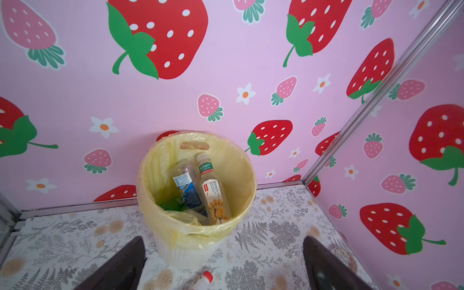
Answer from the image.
Operator: How far away from the fingertips is the sunflower-label bottle at pixel (x=214, y=191)? Tell me briefly.
Robot: Around 355 mm to the sunflower-label bottle at pixel (x=214, y=191).
Operator: Calculate the tool-frame translation, excluding approach, that aligns the gripper with the cream ribbed bin at pixel (x=193, y=248). Reply in plain English.
Robot: 58 mm left and 207 mm down to line up with the cream ribbed bin at pixel (x=193, y=248).
Operator: Along the line the hand is pointing, how far ahead of the fingertips does the blue-label bottle at pixel (x=186, y=186) lie? Tell me briefly.
Robot: I'd say 311 mm.
Operator: Estimate how much forward motion is left before the fingertips come level with the cream ribbed bin at pixel (x=193, y=248). Tell me briefly.
Robot: 142 mm more.
Operator: Align with the blue-label bottle at pixel (x=186, y=186): left or right? Tell me briefly.
Robot: From what I can see, left.
